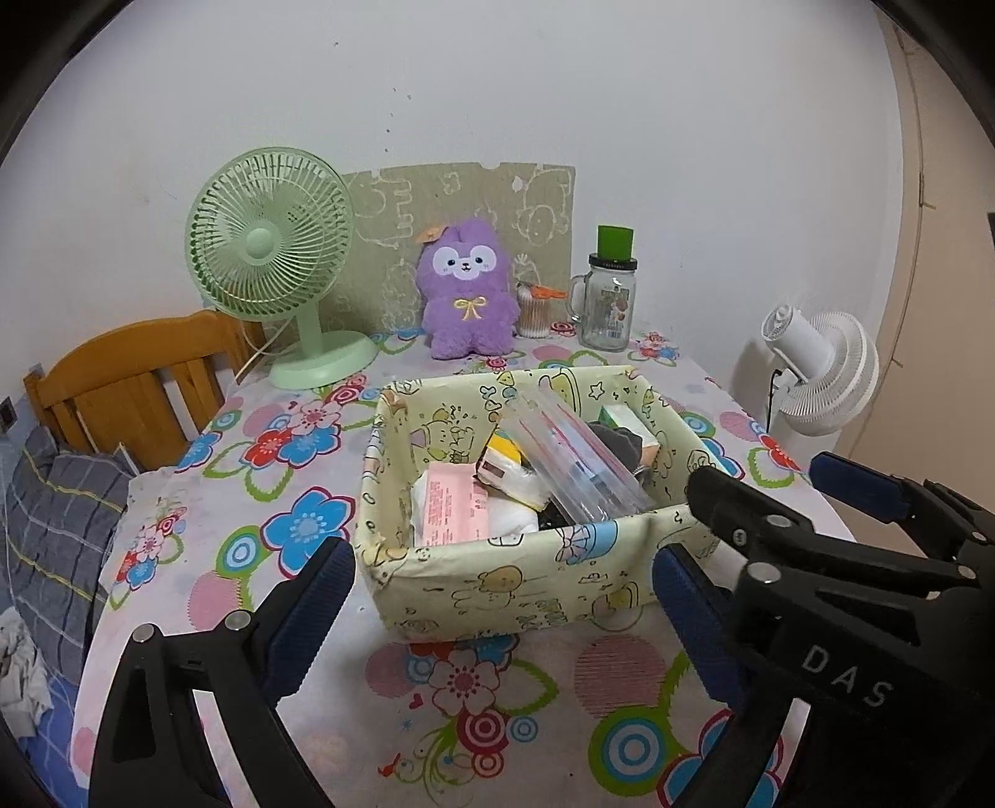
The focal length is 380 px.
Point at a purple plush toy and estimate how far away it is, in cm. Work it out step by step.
Pixel: (464, 273)
Endpoints: (422, 295), (510, 283)
Apparent size = √((510 − 422)² + (295 − 283)²) = 89 px
Real size ≈ 12.8 cm
Distance = focal length × real size ÷ apparent size = 380 × 12.8 ÷ 89 = 54.7 cm
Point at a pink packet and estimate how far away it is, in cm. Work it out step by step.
Pixel: (454, 498)
Endpoints: (425, 503), (486, 507)
Apparent size = √((486 − 425)² + (507 − 503)²) = 61 px
Real size ≈ 3.7 cm
Distance = focal length × real size ÷ apparent size = 380 × 3.7 ÷ 61 = 23.0 cm
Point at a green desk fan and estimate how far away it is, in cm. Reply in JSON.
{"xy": [271, 222], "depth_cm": 30.9}
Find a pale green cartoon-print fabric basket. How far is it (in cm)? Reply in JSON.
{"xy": [544, 579], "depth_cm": 16.8}
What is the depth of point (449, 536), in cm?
20.9
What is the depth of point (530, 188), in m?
0.526
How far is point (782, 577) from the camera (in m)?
0.057
